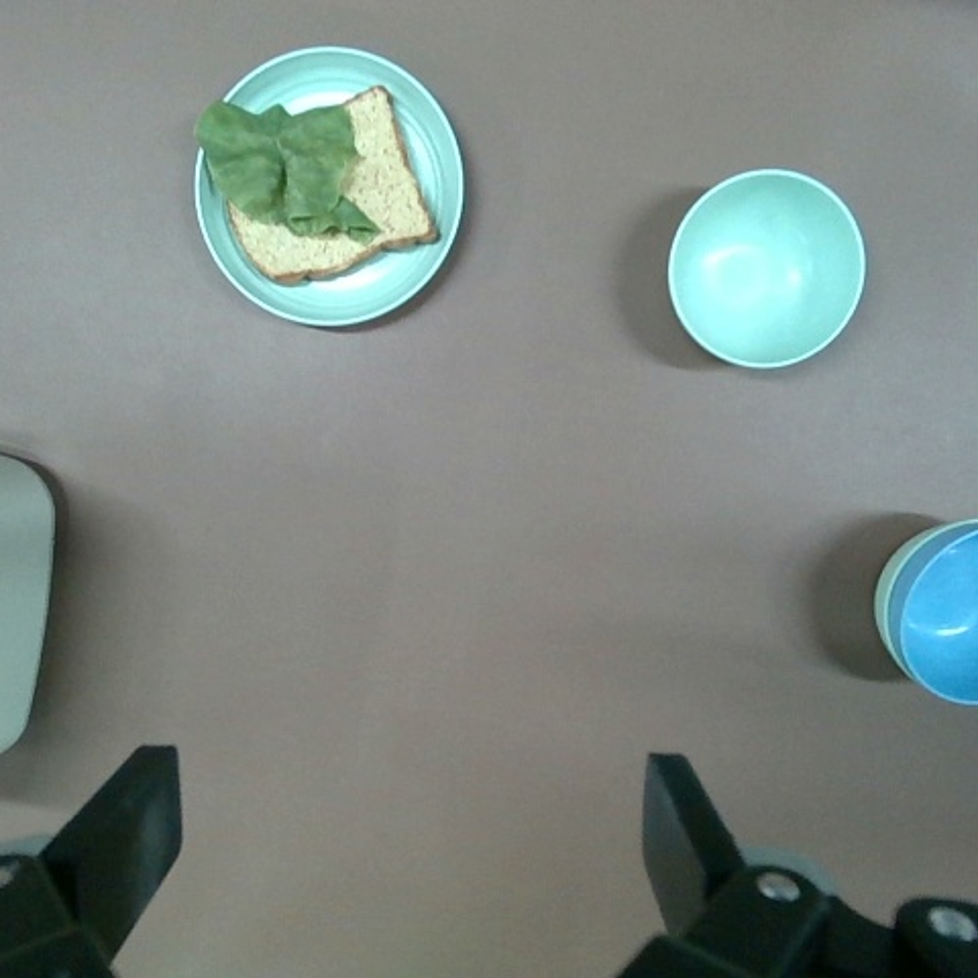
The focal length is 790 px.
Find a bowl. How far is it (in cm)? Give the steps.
Position in the image: (767, 255)
Edge pixels: (767, 170), (767, 367)
Size in pixels = 367 - 170 = 197 px
Real size ≈ 13.6 cm
Depth = focal length · real size / size in pixels = 790 · 13.6 / 197 = 54.5 cm
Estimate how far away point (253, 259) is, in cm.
59.1
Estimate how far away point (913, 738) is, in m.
0.628
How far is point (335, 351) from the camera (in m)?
0.614
